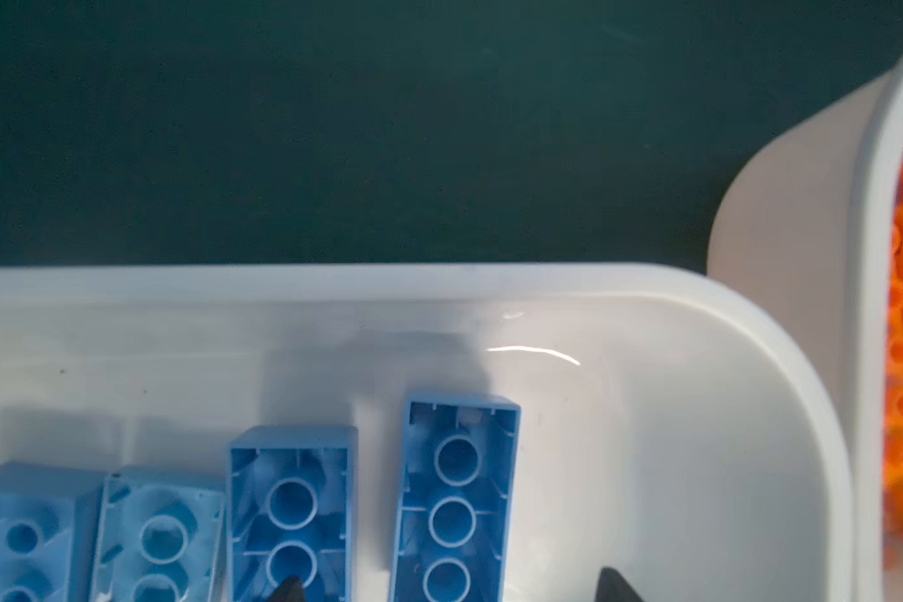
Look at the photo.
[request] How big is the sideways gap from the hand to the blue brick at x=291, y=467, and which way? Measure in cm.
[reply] 4.3 cm left.
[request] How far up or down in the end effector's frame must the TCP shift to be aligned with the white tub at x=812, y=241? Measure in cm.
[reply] 6.0 cm up.
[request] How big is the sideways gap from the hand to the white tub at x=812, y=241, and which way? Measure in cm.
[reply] 8.2 cm right.
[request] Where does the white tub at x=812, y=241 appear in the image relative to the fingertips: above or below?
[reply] Above.
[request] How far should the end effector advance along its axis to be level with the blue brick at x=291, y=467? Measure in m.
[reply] 0.028 m.
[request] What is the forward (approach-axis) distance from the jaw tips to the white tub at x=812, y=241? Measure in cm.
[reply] 3.4 cm.
